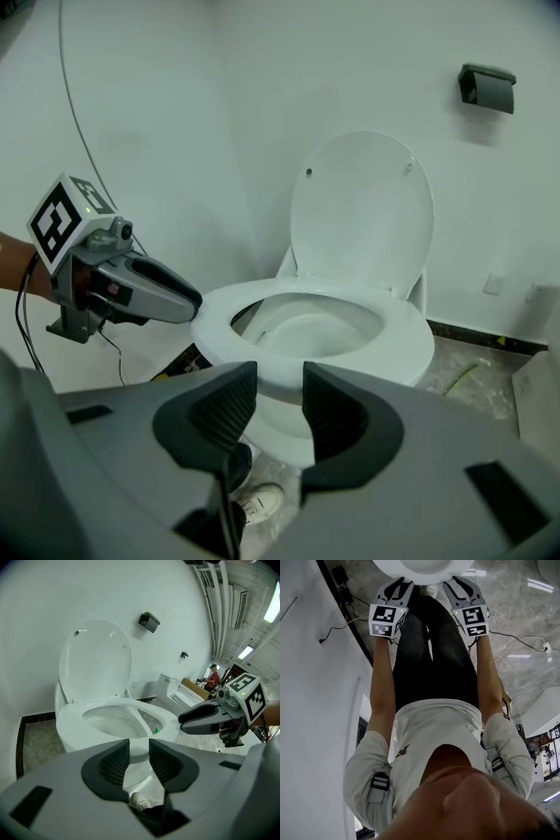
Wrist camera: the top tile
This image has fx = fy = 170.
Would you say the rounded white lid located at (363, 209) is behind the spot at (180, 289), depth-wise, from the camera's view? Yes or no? yes
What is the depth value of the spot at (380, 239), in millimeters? Approximately 379 millimeters.
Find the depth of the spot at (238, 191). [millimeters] Around 915 millimeters.
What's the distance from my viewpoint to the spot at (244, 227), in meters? The depth is 1.004 meters.
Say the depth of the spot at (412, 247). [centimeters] The spot at (412, 247) sits about 33.0 centimeters away.
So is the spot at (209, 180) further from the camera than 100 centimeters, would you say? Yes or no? no
